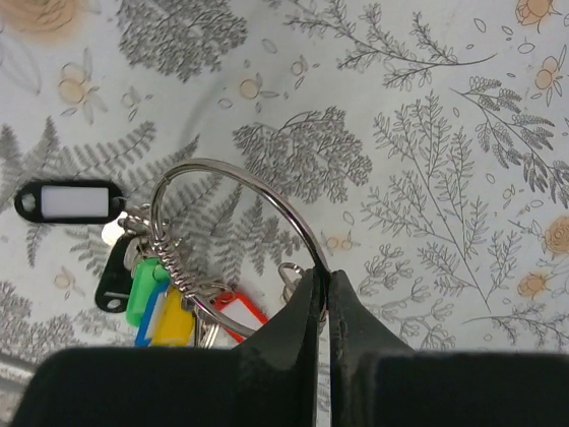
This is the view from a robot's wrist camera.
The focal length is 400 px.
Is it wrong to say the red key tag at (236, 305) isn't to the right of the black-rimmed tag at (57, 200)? Yes
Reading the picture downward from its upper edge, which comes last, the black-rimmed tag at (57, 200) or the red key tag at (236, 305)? The red key tag
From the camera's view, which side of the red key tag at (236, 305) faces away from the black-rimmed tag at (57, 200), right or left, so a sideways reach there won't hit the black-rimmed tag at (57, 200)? Right
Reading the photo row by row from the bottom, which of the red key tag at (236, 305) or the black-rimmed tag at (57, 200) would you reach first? The red key tag
